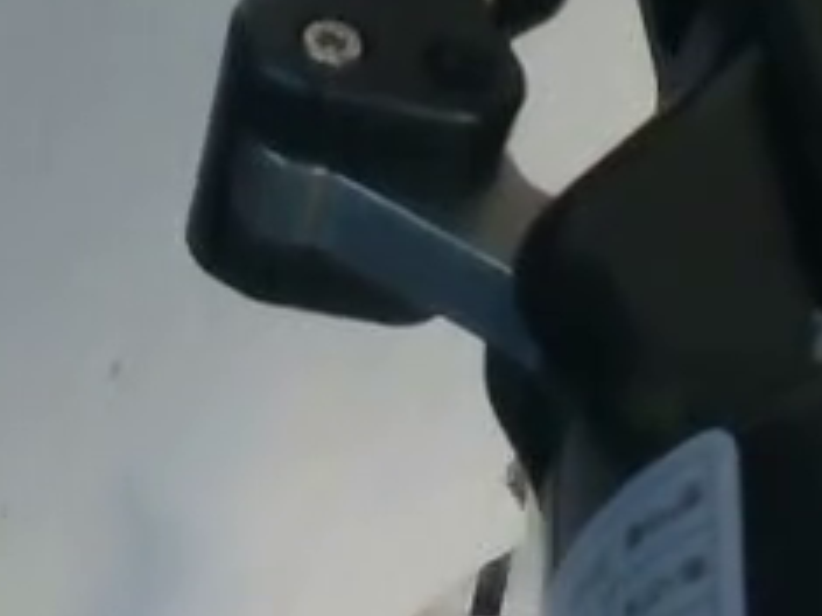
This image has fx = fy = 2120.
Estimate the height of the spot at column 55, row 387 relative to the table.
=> 0.0 centimetres
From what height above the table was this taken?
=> 37.9 centimetres
